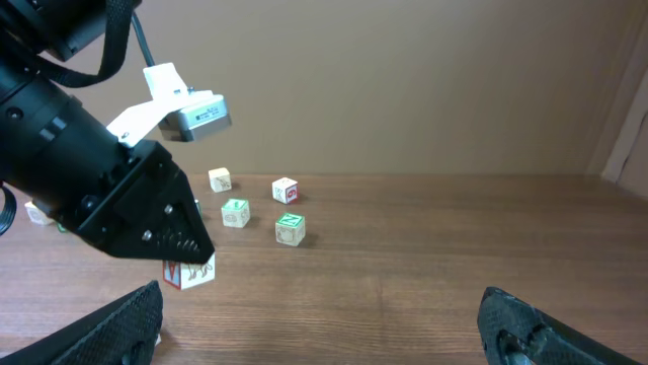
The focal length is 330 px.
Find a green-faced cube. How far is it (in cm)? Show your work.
Position in the image: (235, 211)
Endpoints: (222, 213), (249, 213)
Apparent span = 249 - 222 = 27 px
Actual span: about 3.8 cm
Distance = focal length * actual span / apparent span = 330 * 3.8 / 27 = 46.4 cm
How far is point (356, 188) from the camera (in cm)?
58.3
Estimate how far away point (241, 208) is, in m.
0.461
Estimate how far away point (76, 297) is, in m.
0.347
